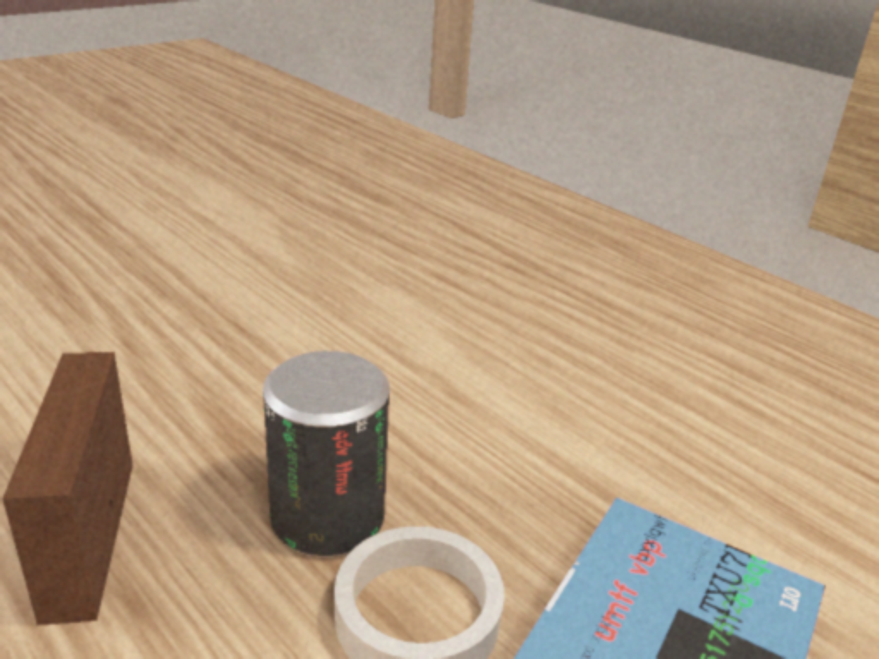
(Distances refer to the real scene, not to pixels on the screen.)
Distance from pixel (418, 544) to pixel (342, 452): 82 mm
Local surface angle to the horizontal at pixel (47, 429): 0°
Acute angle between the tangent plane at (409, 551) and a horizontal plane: 90°
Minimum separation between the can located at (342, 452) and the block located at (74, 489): 94 mm
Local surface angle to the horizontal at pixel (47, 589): 90°
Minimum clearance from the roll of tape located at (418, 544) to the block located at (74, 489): 132 mm
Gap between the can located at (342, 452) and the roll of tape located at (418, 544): 12 mm
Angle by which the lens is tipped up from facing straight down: 59°
